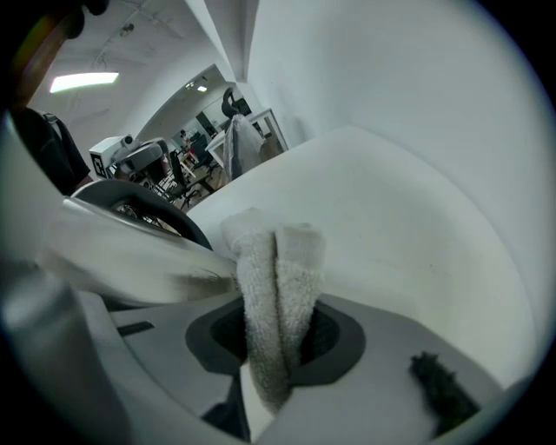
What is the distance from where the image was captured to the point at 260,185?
29.2 cm

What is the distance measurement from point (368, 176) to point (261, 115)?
1790mm

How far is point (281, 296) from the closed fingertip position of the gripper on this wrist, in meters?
0.04

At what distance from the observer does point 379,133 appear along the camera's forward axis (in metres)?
0.22

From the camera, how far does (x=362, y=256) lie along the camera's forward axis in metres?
0.12

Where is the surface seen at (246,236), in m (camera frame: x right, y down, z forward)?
(-0.022, 0.010, 0.087)

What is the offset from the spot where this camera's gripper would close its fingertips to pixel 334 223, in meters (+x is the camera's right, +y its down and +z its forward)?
(0.079, -0.050, 0.056)

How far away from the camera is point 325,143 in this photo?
0.29m

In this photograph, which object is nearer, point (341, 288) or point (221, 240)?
point (341, 288)

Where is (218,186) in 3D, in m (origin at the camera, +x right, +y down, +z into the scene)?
(-1.296, -0.754, 2.634)

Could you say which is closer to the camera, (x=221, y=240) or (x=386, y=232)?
(x=386, y=232)

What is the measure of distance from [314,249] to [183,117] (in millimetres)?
7421

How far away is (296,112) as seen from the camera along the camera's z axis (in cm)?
67.7

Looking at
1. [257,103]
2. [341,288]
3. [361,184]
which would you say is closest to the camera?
[341,288]

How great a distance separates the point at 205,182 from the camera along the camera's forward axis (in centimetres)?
120.4

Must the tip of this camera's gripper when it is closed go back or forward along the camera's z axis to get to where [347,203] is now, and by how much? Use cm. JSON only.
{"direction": "forward", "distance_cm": 6.3}

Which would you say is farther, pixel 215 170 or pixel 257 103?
pixel 215 170

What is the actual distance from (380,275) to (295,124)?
3.515 feet

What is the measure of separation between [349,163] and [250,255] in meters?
0.23

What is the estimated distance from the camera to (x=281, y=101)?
80.4cm

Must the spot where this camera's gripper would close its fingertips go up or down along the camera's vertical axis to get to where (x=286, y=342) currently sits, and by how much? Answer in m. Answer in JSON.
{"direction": "down", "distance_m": 0.023}

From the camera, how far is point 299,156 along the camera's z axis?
298mm

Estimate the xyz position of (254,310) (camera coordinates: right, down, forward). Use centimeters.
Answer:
(-1.4, 5.3, 6.8)

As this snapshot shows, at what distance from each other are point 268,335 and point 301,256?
53 mm

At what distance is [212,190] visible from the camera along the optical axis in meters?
1.29

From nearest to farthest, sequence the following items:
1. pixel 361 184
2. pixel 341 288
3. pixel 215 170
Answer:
pixel 341 288 → pixel 361 184 → pixel 215 170

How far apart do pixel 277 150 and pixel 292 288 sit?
8.207 ft
